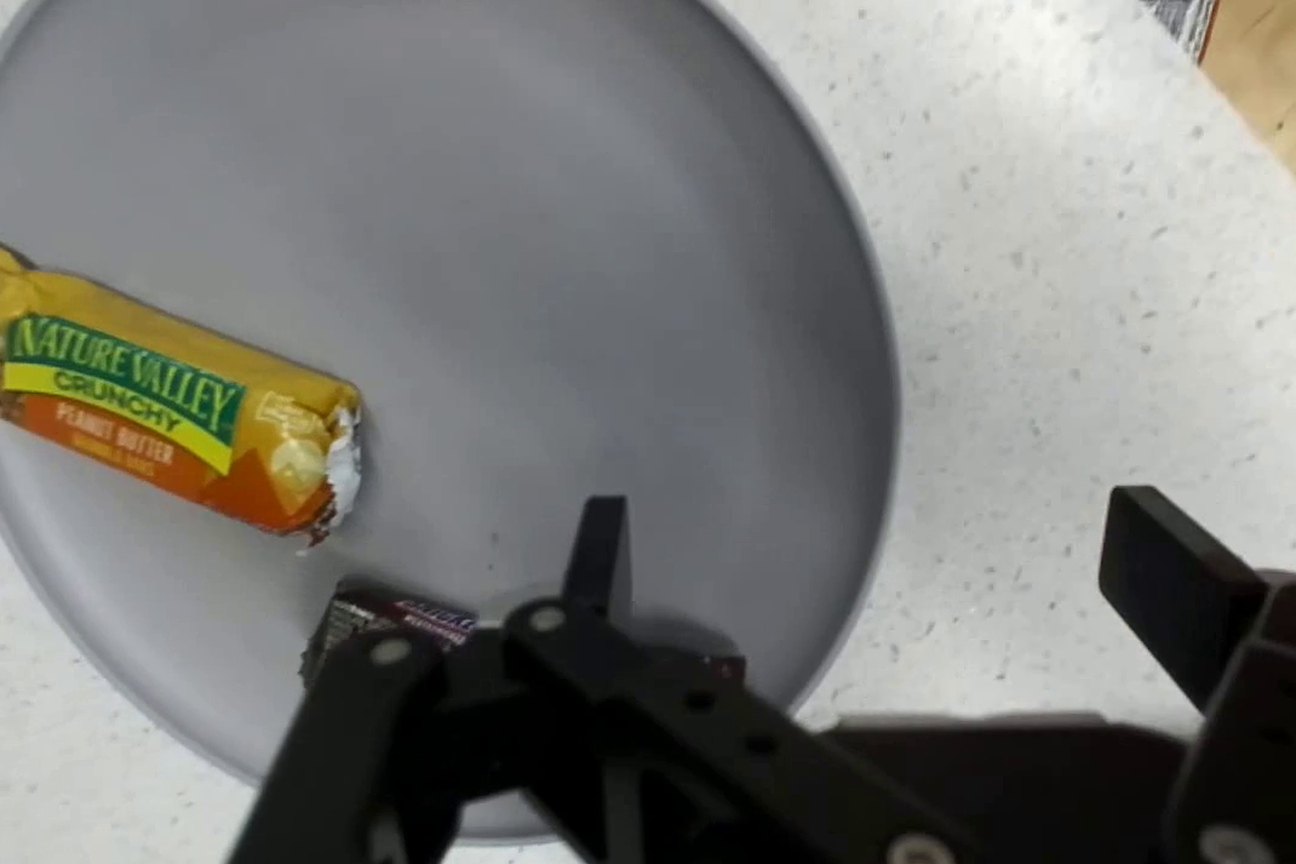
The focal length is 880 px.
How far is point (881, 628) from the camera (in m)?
0.243
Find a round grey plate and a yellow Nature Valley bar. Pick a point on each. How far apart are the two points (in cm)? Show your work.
Round grey plate: at (462, 242), depth ≈ 22.9 cm
Yellow Nature Valley bar: at (142, 389), depth ≈ 22.4 cm
Difference across the image ≈ 8.8 cm
Depth difference = 22.9 − 22.4 = 0.5 cm
Straight-line distance = √(difference across the image² + depth difference²) = √(8.8² + 0.5²) = 8.8 cm
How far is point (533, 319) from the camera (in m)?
0.231
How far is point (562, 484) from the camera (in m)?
0.243
